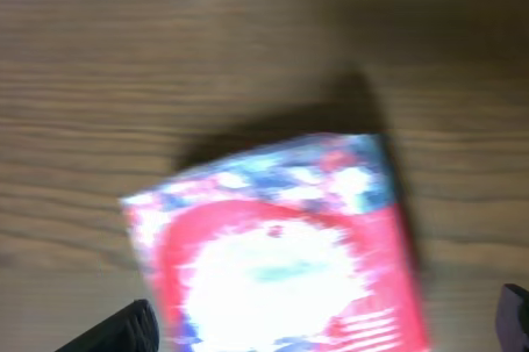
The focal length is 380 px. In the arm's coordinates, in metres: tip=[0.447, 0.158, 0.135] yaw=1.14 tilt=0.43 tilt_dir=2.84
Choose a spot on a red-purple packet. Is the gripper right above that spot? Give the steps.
Red-purple packet: at (269, 239)
Spot straight below the gripper: (327, 260)
Error right in the picture ≈ -0.027 m
Error up in the picture ≈ 0.009 m
Picture right, in the arm's axes = (cos(yaw), sin(yaw)) = (cos(1.14), sin(1.14)) = (0.418, 0.909)
Picture up, in the arm's axes = (-sin(yaw), cos(yaw)) = (-0.909, 0.418)
Move = error right × picture right + error up × picture up = -0.027 × (0.418, 0.909) + 0.009 × (-0.909, 0.418) = (-0.019, -0.021) m
Target = tip + move = (0.447, 0.158) + (-0.019, -0.021) = (0.428, 0.137) m
Length of the move = √((-0.019)² + (-0.021)²) = 0.028 m
Lined up (within 0.02 m)? 0.028 ≥ 0.02, so no
